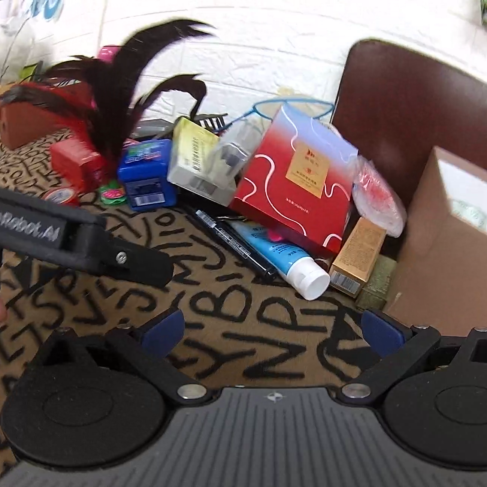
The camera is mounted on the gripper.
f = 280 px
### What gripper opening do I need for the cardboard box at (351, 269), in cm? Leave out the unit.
3.0

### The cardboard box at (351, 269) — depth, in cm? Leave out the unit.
21.4

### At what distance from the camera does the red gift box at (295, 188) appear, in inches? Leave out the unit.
9.1

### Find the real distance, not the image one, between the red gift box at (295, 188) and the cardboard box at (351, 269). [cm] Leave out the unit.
8.1

